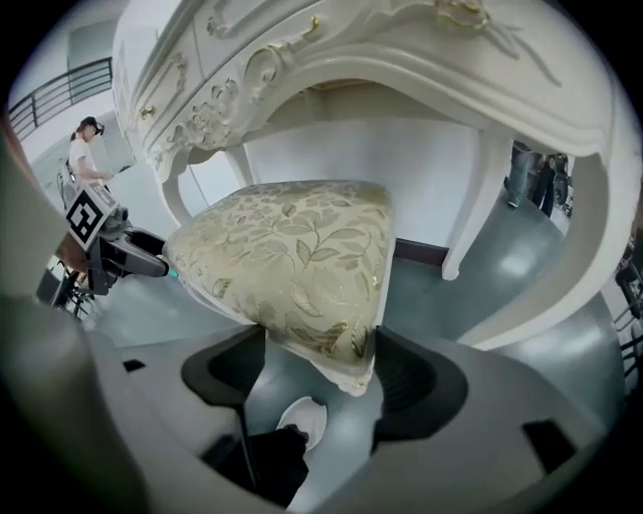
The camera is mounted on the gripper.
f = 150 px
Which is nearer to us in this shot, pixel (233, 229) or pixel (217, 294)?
Pixel (217, 294).
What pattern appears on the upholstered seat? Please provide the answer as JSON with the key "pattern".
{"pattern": "leaves on branching stems"}
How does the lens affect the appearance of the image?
Wide-angle fisheye distortion with dark corners
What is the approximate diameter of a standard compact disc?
A standard compact disc is approximately 12 centimetres in diameter.
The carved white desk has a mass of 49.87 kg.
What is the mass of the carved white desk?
49.87 kg
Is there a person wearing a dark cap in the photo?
Yes, a person wearing a dark cap is visible on the left.
